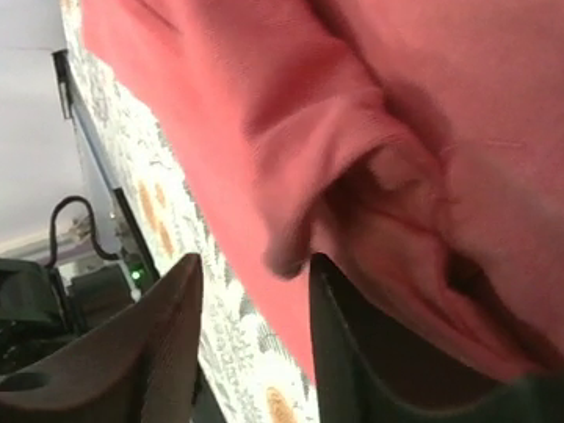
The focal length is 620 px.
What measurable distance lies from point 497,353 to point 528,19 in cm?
5.7

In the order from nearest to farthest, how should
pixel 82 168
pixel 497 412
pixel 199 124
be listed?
pixel 497 412, pixel 199 124, pixel 82 168

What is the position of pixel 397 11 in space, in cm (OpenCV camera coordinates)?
(2.2, -3.8, 11.5)

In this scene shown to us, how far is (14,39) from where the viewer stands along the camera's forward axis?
0.628 meters

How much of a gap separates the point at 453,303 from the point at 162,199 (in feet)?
1.002

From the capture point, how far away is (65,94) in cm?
70.1

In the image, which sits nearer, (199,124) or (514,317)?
(514,317)

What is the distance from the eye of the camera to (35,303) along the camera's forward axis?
0.459 meters

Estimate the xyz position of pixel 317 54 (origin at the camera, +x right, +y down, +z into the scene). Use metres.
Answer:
(0.007, -0.033, 0.127)

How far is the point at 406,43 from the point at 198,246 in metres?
0.245

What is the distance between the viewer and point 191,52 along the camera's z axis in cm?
14.1

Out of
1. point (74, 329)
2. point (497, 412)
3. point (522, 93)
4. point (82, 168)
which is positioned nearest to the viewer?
point (497, 412)

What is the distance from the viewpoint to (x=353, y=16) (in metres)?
0.126

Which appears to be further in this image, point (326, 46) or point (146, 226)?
point (146, 226)

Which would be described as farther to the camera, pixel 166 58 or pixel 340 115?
pixel 166 58

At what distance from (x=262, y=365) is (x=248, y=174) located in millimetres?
185

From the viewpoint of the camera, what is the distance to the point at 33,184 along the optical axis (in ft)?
2.546

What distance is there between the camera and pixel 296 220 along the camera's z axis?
0.124m

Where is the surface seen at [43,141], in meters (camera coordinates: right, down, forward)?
(-0.292, -0.085, 0.737)

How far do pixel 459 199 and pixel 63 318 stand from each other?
41.7 cm

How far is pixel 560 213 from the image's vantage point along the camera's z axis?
99mm

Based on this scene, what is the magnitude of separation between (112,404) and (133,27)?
0.194 m

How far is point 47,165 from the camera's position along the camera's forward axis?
765mm
